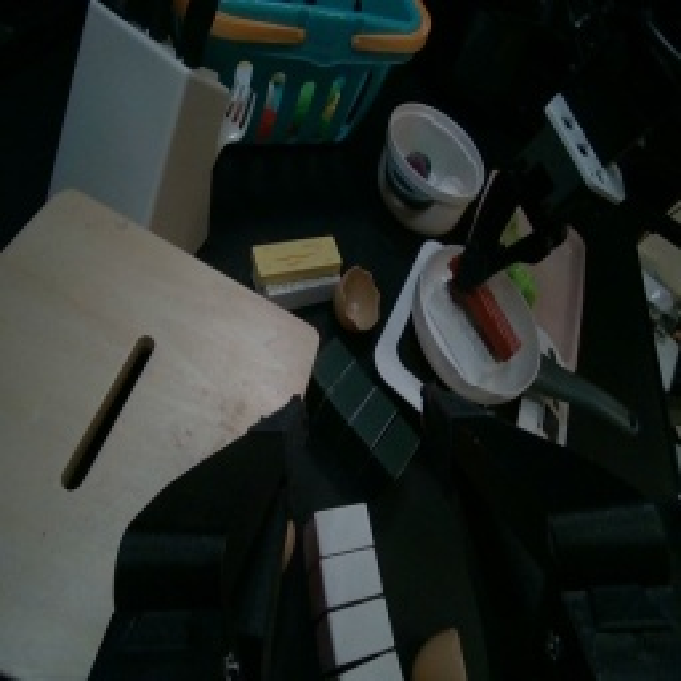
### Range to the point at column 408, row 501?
31.8 cm

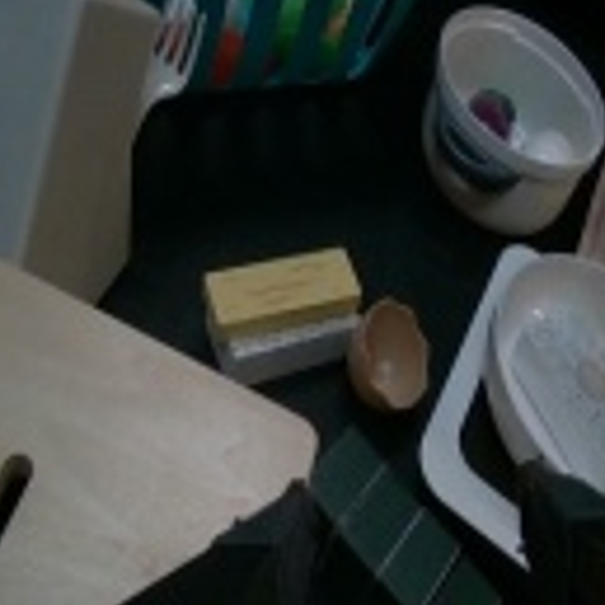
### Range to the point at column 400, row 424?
36.9 cm

